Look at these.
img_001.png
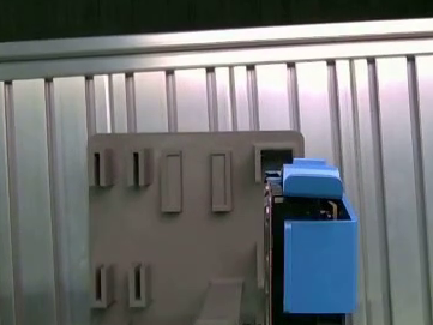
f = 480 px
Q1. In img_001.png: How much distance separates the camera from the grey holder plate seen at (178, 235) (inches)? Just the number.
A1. 18.2

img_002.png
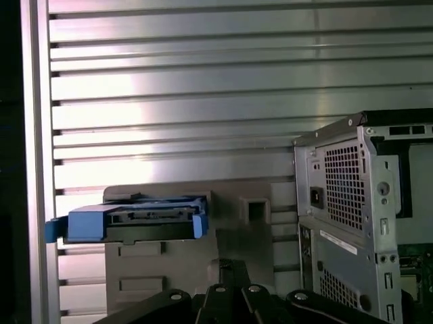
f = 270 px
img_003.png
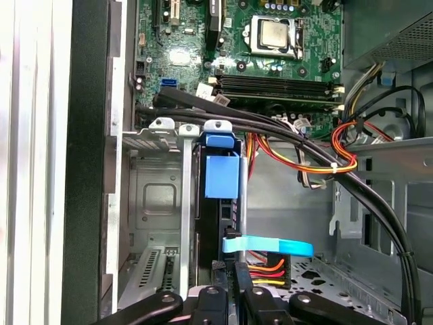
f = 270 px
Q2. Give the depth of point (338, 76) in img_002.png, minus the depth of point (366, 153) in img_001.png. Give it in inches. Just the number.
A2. -3.4

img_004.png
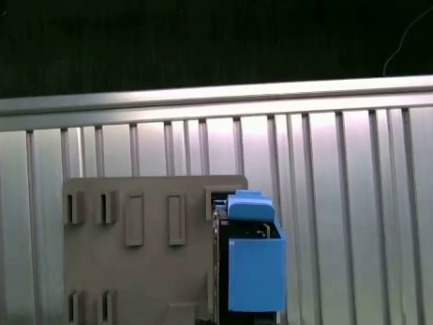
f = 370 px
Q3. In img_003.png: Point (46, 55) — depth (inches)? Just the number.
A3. 12.0

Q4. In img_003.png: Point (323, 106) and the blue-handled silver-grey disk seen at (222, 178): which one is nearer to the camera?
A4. blue-handled silver-grey disk seen at (222, 178)

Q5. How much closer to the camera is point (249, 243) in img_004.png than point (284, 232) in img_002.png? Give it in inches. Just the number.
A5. 9.2

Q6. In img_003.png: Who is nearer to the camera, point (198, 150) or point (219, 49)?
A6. point (198, 150)

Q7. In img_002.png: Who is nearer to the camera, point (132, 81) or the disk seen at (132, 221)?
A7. disk seen at (132, 221)

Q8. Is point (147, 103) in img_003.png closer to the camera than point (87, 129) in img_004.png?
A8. yep

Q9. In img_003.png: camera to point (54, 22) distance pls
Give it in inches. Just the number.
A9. 12.0

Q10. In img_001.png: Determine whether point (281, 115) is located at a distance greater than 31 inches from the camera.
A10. nope

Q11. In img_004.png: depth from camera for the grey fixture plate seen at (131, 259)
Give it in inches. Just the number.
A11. 16.1

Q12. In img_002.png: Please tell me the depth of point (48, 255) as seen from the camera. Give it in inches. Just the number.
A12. 13.7

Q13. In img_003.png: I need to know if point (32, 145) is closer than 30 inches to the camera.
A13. yep

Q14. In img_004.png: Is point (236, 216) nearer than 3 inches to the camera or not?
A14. nope

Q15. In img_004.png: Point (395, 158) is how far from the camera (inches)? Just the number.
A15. 16.9

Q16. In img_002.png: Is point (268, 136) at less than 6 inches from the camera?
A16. nope

